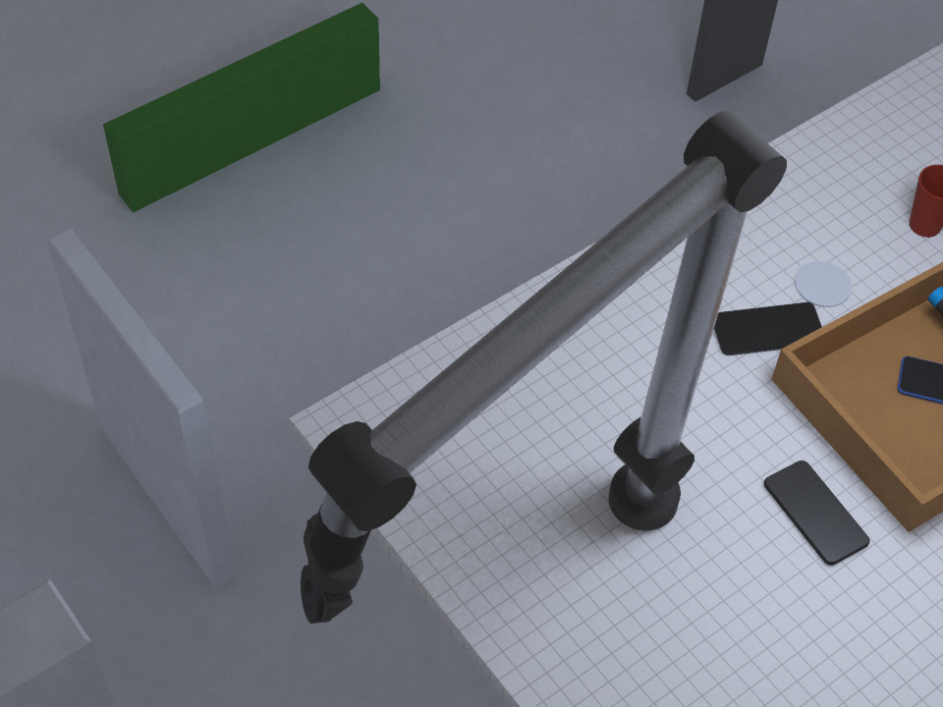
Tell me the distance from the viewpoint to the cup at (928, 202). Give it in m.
2.44
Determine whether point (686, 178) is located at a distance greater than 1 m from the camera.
Yes.
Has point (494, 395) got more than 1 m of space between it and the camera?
Yes.
